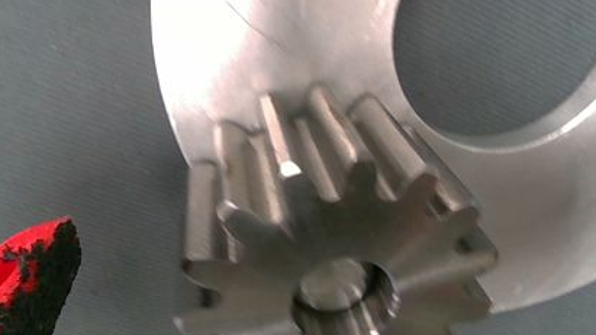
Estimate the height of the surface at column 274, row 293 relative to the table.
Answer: 4.0 cm
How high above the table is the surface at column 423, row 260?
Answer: 4.0 cm
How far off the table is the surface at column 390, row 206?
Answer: 4.0 cm
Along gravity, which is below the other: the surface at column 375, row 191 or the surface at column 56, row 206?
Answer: the surface at column 56, row 206
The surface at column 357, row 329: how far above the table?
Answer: 3.8 cm
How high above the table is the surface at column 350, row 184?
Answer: 4.0 cm
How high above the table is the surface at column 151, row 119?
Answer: 0.0 cm
